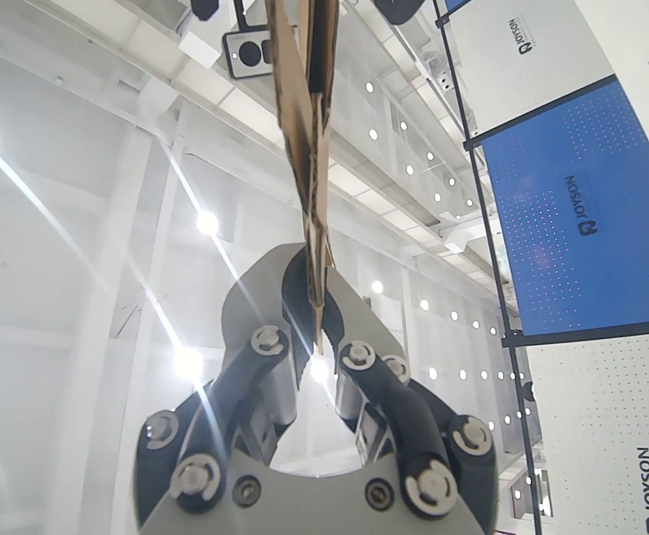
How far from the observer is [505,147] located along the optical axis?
225.4 cm

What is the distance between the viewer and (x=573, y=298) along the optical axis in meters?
1.766

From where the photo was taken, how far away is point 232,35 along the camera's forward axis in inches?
9.73

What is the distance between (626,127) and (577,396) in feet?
5.207

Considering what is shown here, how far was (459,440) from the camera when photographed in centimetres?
6.9

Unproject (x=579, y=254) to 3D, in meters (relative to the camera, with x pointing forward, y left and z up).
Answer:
(1.802, -1.445, 0.071)

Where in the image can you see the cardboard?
(306,121)

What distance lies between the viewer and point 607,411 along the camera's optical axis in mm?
1487

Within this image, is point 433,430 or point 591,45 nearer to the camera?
point 433,430

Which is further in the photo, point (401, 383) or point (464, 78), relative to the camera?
point (464, 78)

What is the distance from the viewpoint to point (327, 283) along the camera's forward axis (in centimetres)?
11.6

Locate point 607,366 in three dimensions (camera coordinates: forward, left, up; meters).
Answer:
(1.534, -1.399, -0.491)

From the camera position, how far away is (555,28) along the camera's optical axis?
2262 millimetres

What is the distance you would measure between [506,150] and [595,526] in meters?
2.225

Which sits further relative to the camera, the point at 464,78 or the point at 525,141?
the point at 464,78

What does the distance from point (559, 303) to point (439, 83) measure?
498.4cm

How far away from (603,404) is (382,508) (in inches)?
81.79

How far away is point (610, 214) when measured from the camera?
68.99 inches
